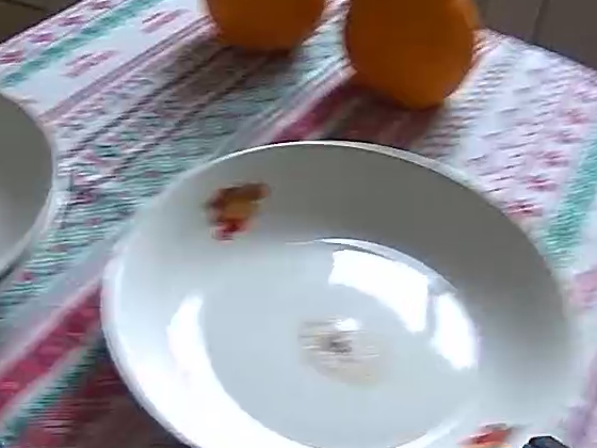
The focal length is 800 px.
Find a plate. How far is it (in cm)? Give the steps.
Position in the image: (334, 320)
Edges: (103, 322), (569, 322)
Size in the image = 569 - 103 = 466 px
Physical size ~ 17.9 cm
Distance from the camera = focal length * physical size / size in the image = 800 * 17.9 / 466 = 30.7 cm
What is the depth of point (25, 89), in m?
0.441
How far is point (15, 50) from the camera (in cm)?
47.3
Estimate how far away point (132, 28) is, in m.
0.499
